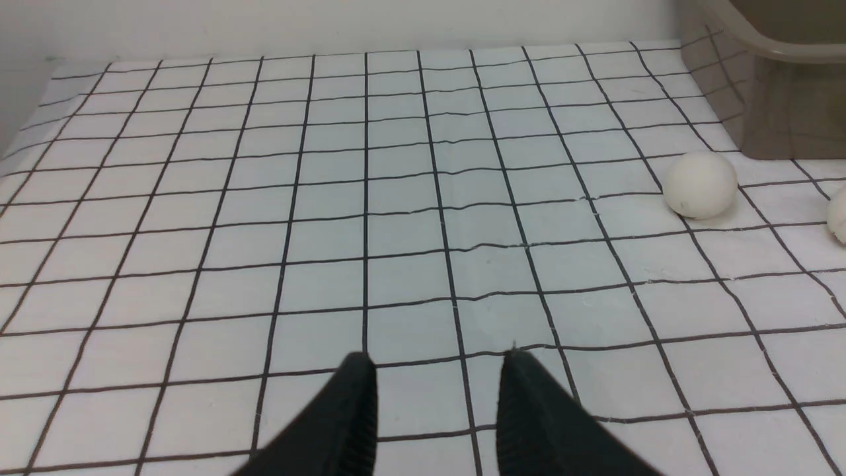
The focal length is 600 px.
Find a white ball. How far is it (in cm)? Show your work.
Position in the image: (700, 179)
Endpoints: (699, 152), (699, 218)
Span in pixels = 218 - 152 = 66 px
Actual span ≈ 3.9 cm
Distance = focal length × actual span / span in pixels = 600 × 3.9 / 66 = 35.5 cm
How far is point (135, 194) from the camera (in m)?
0.402
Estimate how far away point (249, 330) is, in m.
0.309
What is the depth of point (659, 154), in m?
0.416
